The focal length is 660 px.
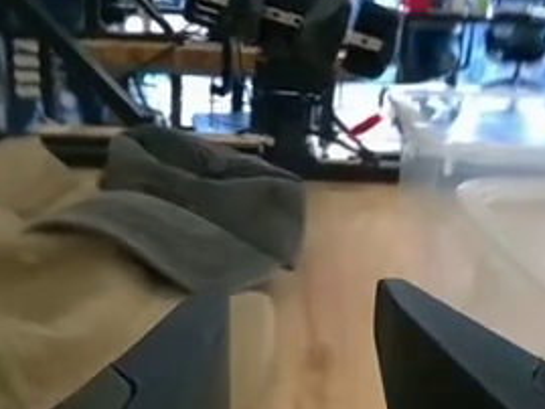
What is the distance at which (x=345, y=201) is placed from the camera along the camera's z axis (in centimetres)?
70.5

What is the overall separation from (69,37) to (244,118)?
21.8cm

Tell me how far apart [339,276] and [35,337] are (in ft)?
0.91

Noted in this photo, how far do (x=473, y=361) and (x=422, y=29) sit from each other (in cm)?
379.2

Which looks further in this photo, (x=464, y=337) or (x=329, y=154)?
(x=329, y=154)

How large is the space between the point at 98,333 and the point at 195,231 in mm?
108

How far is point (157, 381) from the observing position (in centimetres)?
6.8

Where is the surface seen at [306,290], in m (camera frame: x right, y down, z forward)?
(0.026, 0.067, 0.513)

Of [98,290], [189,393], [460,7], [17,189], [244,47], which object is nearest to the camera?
[189,393]

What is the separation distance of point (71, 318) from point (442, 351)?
29.6 cm

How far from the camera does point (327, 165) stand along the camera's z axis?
756 millimetres

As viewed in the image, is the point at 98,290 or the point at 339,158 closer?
the point at 98,290

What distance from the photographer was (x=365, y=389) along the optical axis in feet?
1.31

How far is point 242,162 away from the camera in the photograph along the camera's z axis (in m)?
0.51

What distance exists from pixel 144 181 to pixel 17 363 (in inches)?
7.47

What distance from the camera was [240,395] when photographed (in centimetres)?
37.6

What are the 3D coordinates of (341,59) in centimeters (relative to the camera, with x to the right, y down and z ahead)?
(6.1, -12.8, 58.8)

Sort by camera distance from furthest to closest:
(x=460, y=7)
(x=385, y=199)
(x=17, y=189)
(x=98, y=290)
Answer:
1. (x=460, y=7)
2. (x=385, y=199)
3. (x=17, y=189)
4. (x=98, y=290)

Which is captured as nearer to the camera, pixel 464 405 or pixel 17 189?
pixel 464 405

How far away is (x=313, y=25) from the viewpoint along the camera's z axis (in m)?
0.56

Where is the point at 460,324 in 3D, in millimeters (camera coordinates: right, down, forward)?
(25, 16, 88)

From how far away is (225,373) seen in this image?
8.8cm

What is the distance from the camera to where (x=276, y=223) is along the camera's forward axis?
48.3 cm
